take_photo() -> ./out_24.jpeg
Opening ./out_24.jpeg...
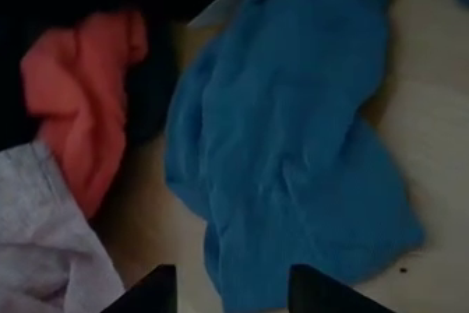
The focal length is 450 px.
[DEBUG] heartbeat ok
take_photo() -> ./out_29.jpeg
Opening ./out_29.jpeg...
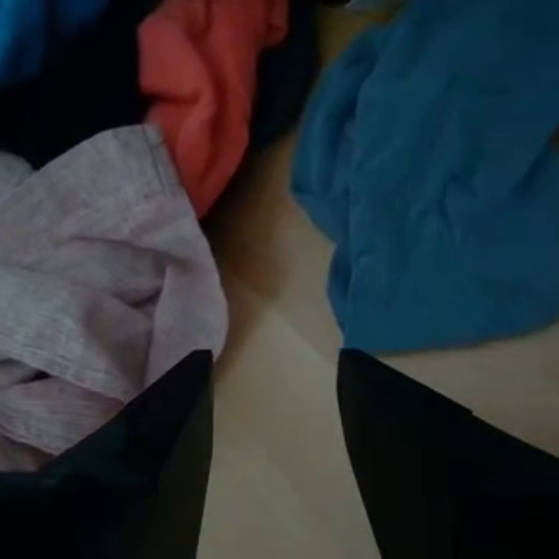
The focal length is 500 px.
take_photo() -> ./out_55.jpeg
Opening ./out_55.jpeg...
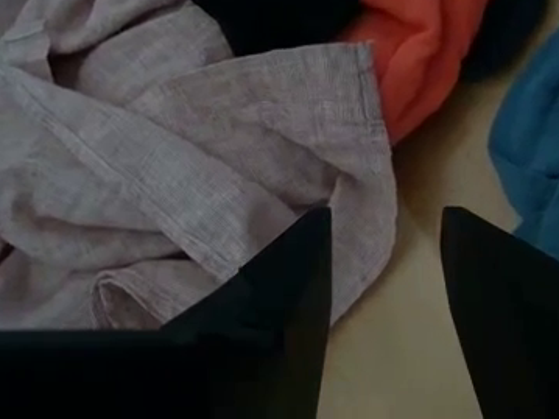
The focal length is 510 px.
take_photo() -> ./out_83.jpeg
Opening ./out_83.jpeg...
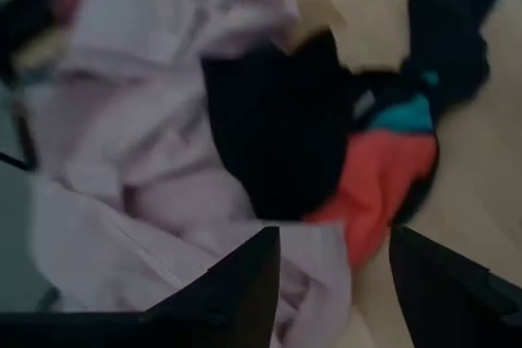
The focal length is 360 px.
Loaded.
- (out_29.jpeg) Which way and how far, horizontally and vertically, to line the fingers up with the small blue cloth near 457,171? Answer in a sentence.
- To face the small blue cloth near 457,171 head-on, the hand should translate 6.2 cm right and 3.3 cm up.
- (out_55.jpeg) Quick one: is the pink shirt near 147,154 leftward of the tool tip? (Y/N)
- Y
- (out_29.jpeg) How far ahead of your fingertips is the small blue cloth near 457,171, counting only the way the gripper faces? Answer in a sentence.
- Ignoring sideways offset, the small blue cloth near 457,171 is ahead of the fingertips along the tool axis by 6.6 cm.
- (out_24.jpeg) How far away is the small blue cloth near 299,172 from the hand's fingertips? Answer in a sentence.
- The distance separating the small blue cloth near 299,172 from the fingertips is 7.6 cm.
